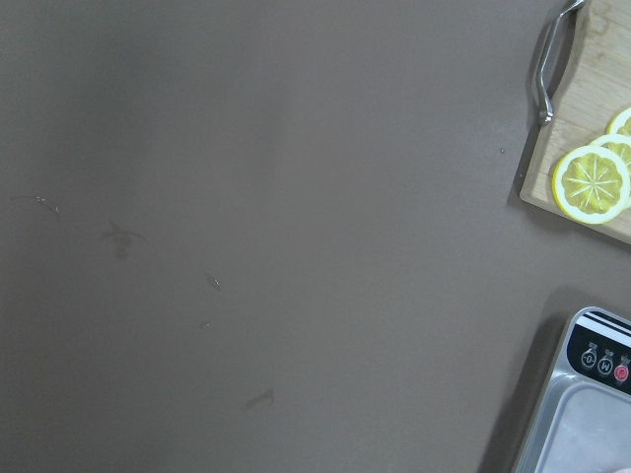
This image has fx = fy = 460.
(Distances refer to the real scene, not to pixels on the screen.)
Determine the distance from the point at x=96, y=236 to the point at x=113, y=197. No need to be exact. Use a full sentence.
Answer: The point at x=113, y=197 lies at a distance from the point at x=96, y=236 of about 3 cm.
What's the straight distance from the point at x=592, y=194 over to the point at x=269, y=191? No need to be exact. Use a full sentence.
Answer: The point at x=269, y=191 lies at a distance from the point at x=592, y=194 of about 24 cm.
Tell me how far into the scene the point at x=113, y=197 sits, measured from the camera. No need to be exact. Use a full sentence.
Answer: The estimated depth of the point at x=113, y=197 from the camera is 32 cm.
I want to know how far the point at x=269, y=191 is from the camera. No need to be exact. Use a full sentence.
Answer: The camera is separated from the point at x=269, y=191 by 33 cm.
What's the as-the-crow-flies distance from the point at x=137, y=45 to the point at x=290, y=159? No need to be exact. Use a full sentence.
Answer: The actual distance between the point at x=137, y=45 and the point at x=290, y=159 is close to 13 cm.
